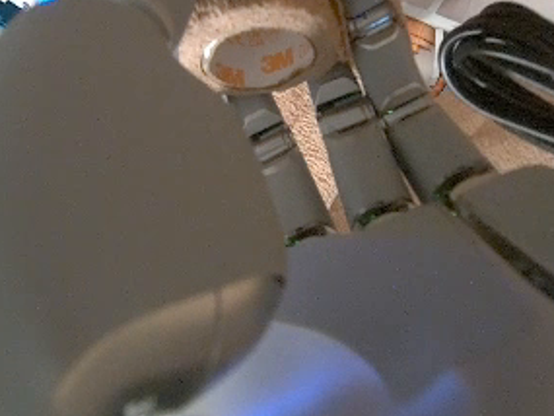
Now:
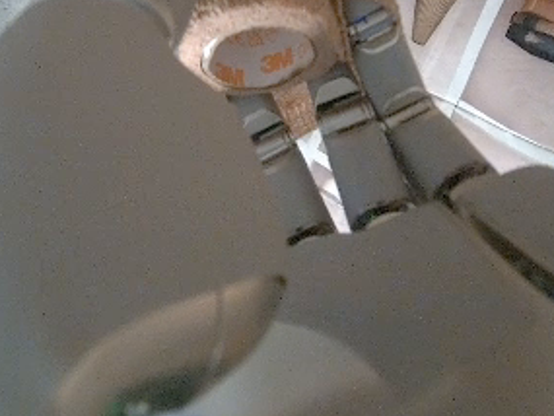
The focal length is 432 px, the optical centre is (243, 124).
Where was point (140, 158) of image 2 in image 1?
moved
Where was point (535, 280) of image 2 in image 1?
on the gripper
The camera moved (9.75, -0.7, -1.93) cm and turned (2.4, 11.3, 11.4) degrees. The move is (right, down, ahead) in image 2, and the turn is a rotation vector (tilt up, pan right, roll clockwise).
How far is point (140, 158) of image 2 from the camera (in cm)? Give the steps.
Match in image 1: it moved, so can't triangulate
Depth ≈ 5.5 cm
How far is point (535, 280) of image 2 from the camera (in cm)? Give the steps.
Match in image 1: it moves with the camera, so can't triangulate
Depth ≈ 5.7 cm
